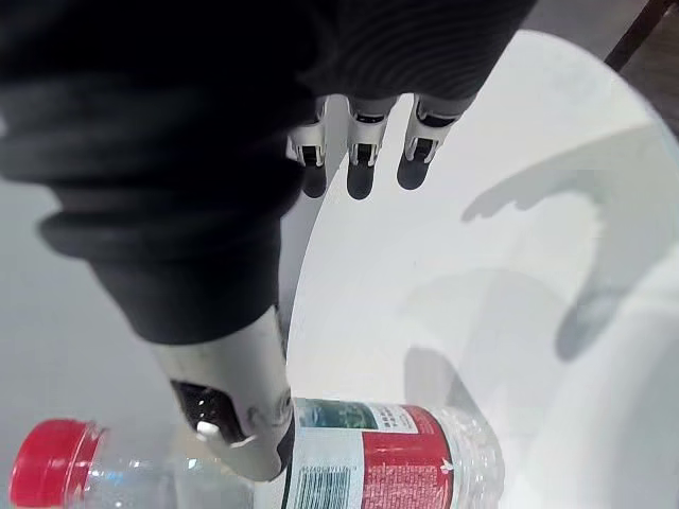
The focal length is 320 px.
Compute the depth difference, pixel column 414, row 398 minus pixel column 29, row 476.
(A) 12cm
(B) 22cm

A

From where the camera stands, is pixel column 222, row 444 or pixel column 664, row 294 closer?
(A) pixel column 222, row 444
(B) pixel column 664, row 294

A

Pixel column 354, row 385 is how far from the camera?
(A) 63cm
(B) 33cm
(C) 9cm
(D) 18cm

B

Measure pixel column 414, row 398 to pixel column 29, row 476, straight line.
(A) 73cm
(B) 40cm
(C) 22cm

C

Checking: how far is pixel column 229, row 380 from my camera right now?
(A) 3cm
(B) 6cm

B

